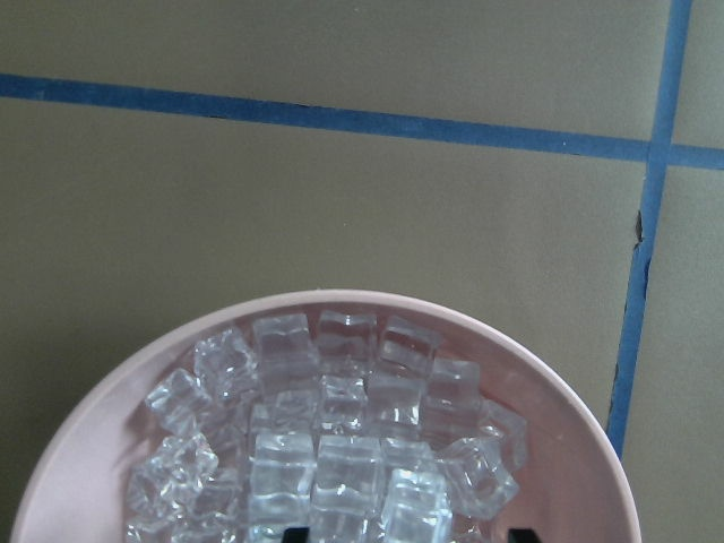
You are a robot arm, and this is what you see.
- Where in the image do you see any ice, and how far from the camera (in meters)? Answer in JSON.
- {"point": [338, 453], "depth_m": 0.204}
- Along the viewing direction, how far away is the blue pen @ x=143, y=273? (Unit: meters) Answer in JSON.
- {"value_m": null}
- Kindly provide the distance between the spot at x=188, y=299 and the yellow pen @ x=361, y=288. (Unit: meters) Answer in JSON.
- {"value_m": null}
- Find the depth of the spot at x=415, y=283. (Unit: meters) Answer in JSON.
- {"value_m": 0.255}
